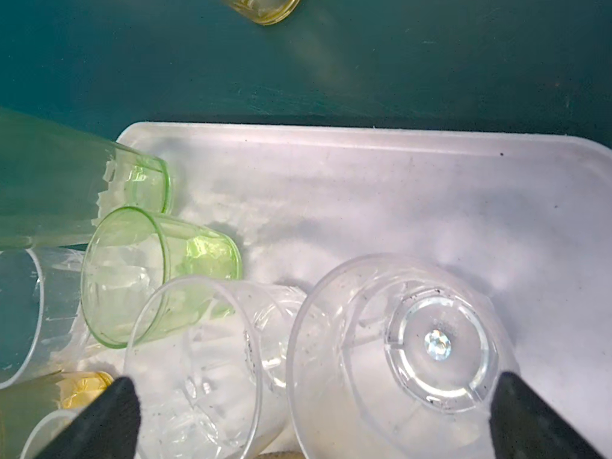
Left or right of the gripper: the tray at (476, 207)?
right
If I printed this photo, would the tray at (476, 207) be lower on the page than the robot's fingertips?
no
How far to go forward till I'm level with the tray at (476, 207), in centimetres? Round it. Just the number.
13
